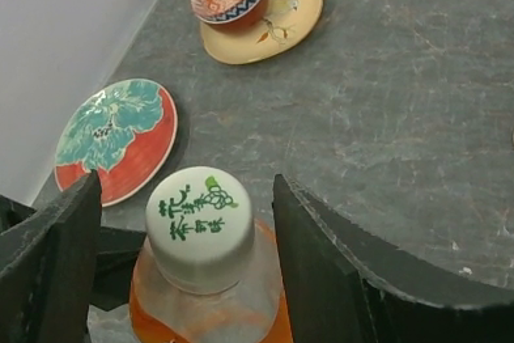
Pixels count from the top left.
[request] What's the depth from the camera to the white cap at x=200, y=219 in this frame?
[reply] About 144 millimeters
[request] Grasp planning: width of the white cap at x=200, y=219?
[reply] About 30 millimeters
